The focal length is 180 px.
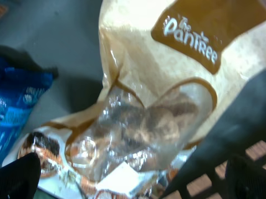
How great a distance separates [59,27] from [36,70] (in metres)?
0.045

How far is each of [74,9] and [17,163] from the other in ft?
0.415

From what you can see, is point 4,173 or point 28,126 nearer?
point 4,173

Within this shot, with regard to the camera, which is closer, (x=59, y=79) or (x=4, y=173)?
(x=4, y=173)

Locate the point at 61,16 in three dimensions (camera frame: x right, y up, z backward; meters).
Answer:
(-0.060, 0.070, -0.150)

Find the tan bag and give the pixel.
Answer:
(174, 83)

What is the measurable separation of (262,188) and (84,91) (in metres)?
0.150

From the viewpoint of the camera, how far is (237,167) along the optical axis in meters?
0.078

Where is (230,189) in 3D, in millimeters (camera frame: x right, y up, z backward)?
(46, -42, -84)

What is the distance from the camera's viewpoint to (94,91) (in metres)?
0.174

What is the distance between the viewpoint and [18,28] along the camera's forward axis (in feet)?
0.497

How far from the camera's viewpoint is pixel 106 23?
0.145 m

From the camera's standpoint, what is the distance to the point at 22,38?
6.07 inches

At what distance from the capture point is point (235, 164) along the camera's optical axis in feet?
0.265

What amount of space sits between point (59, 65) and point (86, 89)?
0.033 m

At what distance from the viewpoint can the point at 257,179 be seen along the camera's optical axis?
0.226ft

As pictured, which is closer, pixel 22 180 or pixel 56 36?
pixel 22 180

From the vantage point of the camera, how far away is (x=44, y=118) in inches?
7.09
